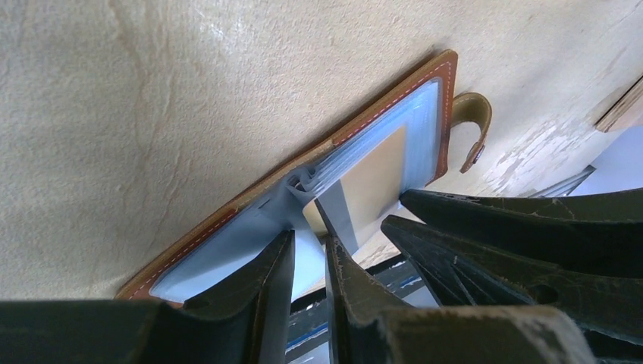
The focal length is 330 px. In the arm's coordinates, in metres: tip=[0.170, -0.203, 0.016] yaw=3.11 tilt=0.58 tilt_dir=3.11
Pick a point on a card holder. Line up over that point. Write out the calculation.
Card holder: pixel (381, 158)
Spot straight below the gripper: (304, 232)
Error right in the picture ~ 0.039 m
Error up in the picture ~ 0.028 m
Picture right, in the arm's axes = (cos(yaw), sin(yaw)) = (cos(3.11), sin(3.11)) = (-1.000, 0.032)
Picture up, in the arm's axes = (-sin(yaw), cos(yaw)) = (-0.032, -1.000)
Move = error right * picture right + error up * picture up = 0.039 * (-1.000, 0.032) + 0.028 * (-0.032, -1.000) = (-0.040, -0.027) m
Target = tip + move = (0.170, -0.203) + (-0.040, -0.027) = (0.130, -0.230) m
Length of the move = sqrt((-0.040)**2 + (-0.027)**2) = 0.048 m
Already lined up (within 0.02 m)? 0.048 >= 0.02, so no
